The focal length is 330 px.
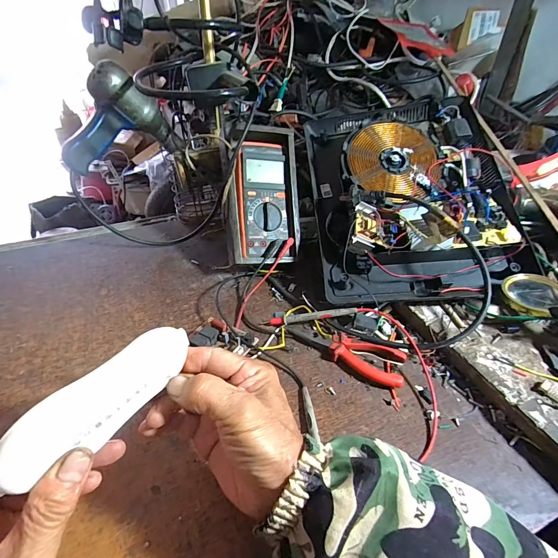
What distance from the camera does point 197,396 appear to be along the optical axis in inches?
8.29

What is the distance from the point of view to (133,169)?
6.144 ft

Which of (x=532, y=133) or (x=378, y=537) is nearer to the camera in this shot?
(x=378, y=537)

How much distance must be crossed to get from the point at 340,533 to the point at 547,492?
0.25 m

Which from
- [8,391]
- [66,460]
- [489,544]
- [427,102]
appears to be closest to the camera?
[66,460]

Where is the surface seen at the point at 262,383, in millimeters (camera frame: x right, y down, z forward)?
(-12, 78, 245)

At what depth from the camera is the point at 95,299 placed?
459 mm

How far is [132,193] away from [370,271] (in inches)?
71.17

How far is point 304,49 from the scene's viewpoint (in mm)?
876

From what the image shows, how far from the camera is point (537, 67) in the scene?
32.29 inches

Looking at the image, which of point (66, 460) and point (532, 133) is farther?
point (532, 133)

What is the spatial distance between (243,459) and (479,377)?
11.56 inches

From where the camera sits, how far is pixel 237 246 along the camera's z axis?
46.4 cm

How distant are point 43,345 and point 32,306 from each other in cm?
8.1

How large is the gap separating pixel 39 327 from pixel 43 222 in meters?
1.83

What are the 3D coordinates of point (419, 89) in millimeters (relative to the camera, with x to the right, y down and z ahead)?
(316, -426, 734)

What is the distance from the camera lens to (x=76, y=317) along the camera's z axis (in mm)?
429

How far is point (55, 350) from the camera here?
38.8cm

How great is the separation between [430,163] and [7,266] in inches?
26.58

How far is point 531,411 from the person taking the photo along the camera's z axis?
1.078 feet

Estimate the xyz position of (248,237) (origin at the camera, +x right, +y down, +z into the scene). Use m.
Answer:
(-0.045, -0.062, 0.487)

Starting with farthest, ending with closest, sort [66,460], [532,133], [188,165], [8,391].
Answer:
[532,133] → [188,165] → [8,391] → [66,460]
